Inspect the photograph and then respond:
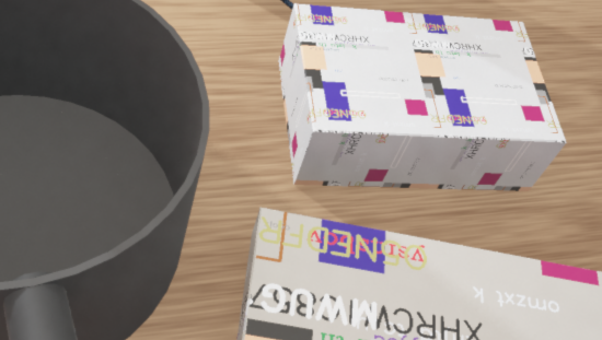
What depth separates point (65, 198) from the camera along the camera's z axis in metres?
0.410

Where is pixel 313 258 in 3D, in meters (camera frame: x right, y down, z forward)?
(0.006, 0.043, 0.392)

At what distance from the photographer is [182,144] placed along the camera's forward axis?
1.291ft

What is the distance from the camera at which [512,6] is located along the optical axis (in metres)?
0.581

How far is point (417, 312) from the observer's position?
1.270 feet

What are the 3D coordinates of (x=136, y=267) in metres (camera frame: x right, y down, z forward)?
(-0.065, 0.038, 0.320)

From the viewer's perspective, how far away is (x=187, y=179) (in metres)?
0.322

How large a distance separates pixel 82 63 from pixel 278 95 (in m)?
0.119

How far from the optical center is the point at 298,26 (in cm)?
45.2

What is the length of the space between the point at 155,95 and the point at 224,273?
0.095 meters

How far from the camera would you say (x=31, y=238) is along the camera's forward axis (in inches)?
15.49

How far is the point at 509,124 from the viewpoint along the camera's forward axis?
0.442 m

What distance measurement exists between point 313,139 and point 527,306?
13.5 centimetres
